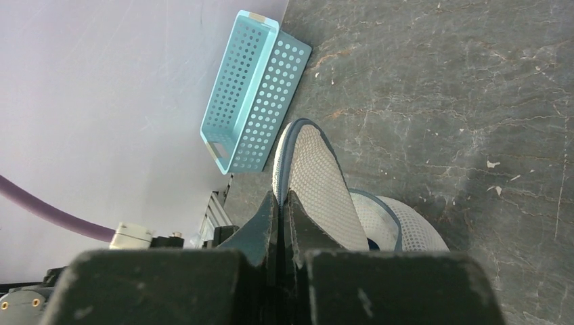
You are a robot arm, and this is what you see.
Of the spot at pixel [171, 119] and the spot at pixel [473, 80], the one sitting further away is the spot at pixel [171, 119].
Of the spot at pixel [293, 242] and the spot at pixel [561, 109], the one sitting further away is the spot at pixel [561, 109].
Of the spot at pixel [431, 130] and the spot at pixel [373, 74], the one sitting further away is the spot at pixel [373, 74].
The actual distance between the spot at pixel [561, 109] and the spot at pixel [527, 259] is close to 130 mm.
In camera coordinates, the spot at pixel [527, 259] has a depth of 248 mm.
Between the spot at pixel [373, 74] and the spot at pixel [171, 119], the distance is 481 mm.
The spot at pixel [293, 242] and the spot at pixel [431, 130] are 303 mm apart.
